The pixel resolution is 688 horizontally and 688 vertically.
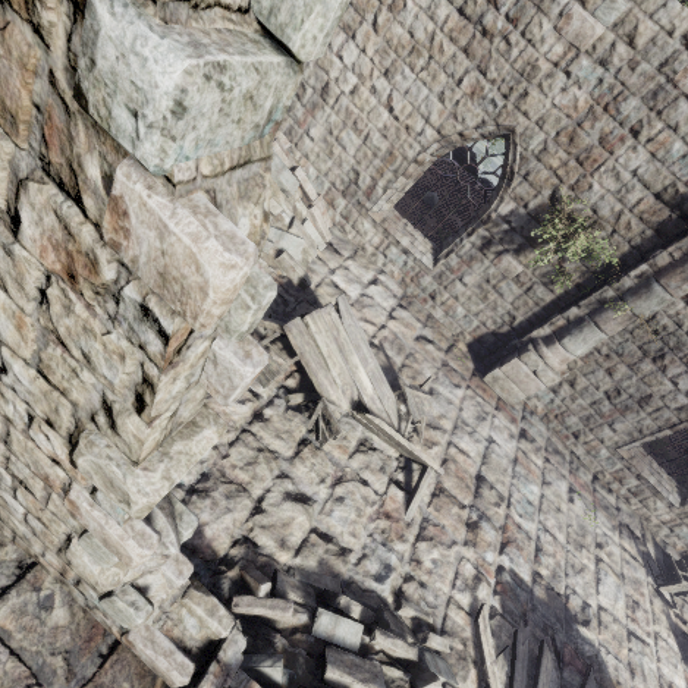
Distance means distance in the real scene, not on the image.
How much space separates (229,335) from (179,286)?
714 mm

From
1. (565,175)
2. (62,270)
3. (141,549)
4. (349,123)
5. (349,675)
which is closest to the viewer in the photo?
(62,270)

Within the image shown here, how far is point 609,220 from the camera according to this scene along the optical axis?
9.85 metres

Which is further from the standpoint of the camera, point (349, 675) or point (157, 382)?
point (349, 675)

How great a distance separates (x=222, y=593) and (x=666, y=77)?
34.5 ft

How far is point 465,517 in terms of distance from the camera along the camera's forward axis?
8.75 metres

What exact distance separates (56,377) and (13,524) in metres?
2.81

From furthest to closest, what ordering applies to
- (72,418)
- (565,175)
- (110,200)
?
(565,175) → (72,418) → (110,200)

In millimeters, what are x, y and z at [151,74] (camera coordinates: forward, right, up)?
(1257, -534, 743)

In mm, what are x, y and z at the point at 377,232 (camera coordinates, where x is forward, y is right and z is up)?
(11738, 766, 2734)

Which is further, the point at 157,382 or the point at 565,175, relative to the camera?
the point at 565,175

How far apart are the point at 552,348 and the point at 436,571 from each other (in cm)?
577

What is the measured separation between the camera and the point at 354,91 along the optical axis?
10333 millimetres

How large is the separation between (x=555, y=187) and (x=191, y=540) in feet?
30.3

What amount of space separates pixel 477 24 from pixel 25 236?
9.70 metres

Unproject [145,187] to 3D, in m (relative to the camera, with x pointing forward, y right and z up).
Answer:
(1.50, -0.66, 0.52)

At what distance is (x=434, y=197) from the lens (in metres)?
18.0

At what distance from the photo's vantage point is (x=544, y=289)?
36.0 feet

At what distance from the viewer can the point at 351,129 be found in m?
10.7

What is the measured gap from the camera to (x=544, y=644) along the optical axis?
800cm

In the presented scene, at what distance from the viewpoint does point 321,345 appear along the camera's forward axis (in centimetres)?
793

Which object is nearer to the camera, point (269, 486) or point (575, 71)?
point (269, 486)

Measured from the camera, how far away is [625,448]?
12030 mm
